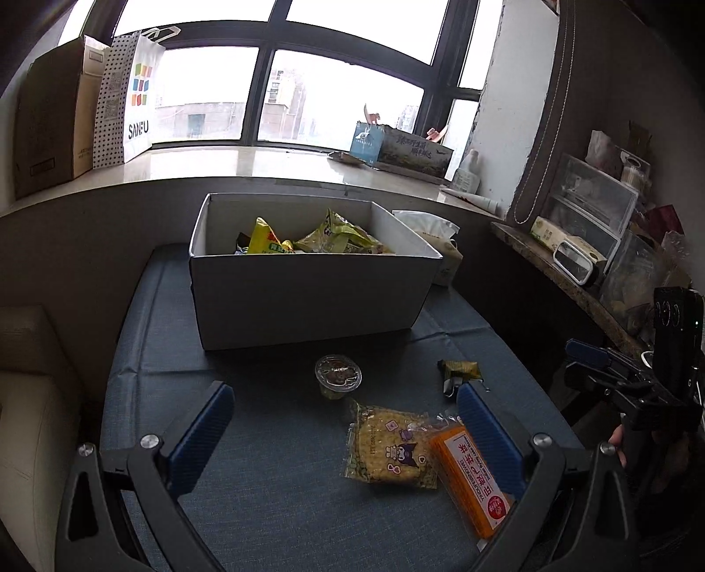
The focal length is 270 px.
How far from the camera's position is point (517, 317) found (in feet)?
3.70

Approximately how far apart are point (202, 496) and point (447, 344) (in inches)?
14.35

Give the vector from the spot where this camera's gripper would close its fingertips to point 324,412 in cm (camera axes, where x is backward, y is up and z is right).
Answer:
(-12.5, -7.3, -2.3)

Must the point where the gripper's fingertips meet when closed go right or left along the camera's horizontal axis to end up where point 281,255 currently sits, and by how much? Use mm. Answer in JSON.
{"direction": "left", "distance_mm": 60}

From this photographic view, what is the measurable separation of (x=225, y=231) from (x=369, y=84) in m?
0.93

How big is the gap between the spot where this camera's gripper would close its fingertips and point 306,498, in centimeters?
14.0

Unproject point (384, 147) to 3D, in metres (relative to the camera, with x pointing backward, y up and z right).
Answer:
(-0.761, 0.509, 0.116)

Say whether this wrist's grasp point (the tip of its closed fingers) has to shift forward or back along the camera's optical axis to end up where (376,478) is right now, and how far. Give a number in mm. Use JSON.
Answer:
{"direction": "forward", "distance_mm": 64}

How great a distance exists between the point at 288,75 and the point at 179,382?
3.421ft

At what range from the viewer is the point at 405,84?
2.804 feet

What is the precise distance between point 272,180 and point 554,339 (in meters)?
1.26

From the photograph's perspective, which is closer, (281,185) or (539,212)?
(281,185)

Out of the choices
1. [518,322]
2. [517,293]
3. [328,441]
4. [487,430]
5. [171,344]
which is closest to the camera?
[487,430]

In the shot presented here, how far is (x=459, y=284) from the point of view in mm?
824

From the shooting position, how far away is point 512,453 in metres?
0.06

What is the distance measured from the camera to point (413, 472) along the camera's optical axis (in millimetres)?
203

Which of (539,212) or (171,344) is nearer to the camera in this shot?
(171,344)

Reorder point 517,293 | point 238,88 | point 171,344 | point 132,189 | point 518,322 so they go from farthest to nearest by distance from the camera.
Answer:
point 518,322 → point 517,293 → point 238,88 → point 132,189 → point 171,344

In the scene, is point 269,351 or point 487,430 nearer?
point 487,430

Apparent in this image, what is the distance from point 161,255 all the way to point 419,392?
47.6 centimetres

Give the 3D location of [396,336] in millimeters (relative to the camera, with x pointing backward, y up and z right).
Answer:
(-373, -44, 68)

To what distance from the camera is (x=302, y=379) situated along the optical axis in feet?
0.93

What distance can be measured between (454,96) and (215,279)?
120.3 centimetres

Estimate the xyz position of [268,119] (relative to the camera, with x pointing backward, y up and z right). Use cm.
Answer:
(-80.8, 69.5, -29.8)

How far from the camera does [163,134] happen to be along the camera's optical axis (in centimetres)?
67.5

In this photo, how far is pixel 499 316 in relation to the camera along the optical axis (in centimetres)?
107.2

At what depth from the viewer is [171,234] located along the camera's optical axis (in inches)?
16.79
